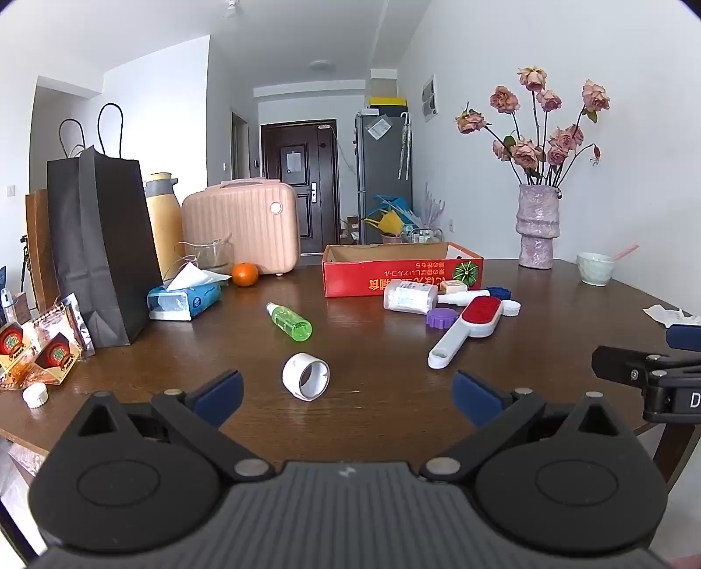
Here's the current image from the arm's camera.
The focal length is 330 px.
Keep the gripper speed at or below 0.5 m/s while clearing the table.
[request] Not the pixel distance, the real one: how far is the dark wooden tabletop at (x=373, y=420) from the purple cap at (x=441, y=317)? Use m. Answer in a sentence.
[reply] In the real scene, the dark wooden tabletop at (x=373, y=420) and the purple cap at (x=441, y=317) are separated by 0.242 m, point to point.
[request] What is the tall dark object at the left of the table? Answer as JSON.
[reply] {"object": "black paper bag"}
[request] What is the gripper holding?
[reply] Nothing, it's empty.
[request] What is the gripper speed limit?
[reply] The gripper speed limit is 0.5 m/s.
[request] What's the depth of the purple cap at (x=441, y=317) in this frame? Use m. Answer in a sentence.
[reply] The camera's distance to the purple cap at (x=441, y=317) comes out to 0.488 m.
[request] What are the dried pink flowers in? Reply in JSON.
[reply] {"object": "dried pink flowers", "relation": "in", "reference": "vase"}
